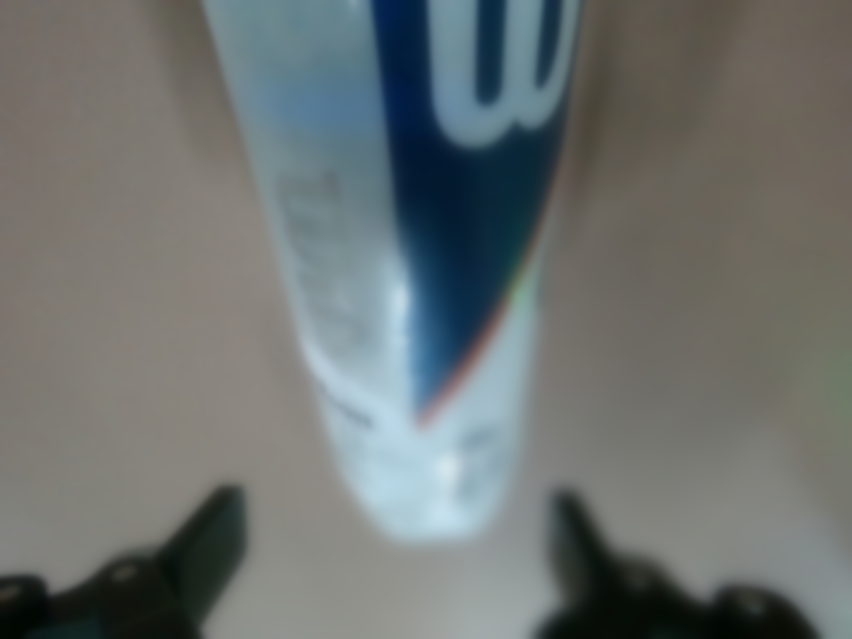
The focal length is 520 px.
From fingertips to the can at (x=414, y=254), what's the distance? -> 9.8 cm.
